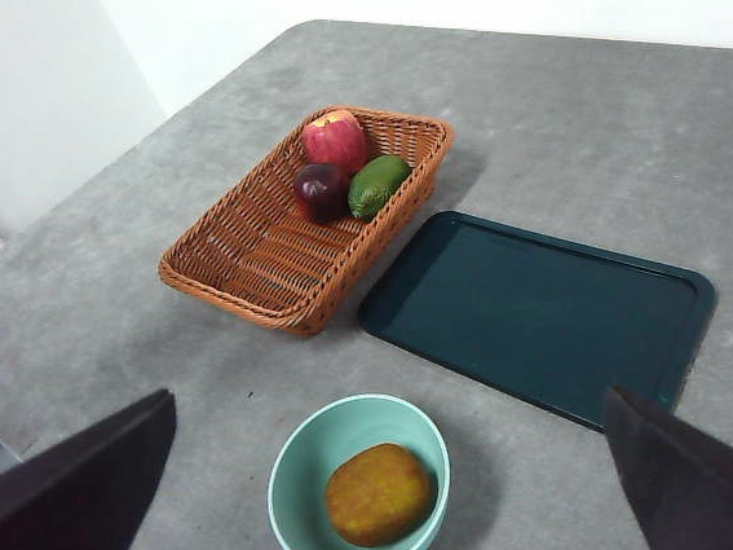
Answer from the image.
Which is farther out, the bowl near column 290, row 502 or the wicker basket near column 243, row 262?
wicker basket

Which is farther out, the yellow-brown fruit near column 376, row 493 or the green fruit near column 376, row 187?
green fruit

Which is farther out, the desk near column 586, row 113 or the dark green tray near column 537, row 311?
desk

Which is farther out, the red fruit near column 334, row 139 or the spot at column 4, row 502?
red fruit near column 334, row 139

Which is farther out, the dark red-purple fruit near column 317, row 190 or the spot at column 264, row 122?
spot at column 264, row 122

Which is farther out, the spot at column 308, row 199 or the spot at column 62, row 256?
spot at column 62, row 256

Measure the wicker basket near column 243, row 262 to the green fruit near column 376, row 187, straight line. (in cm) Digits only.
16.4

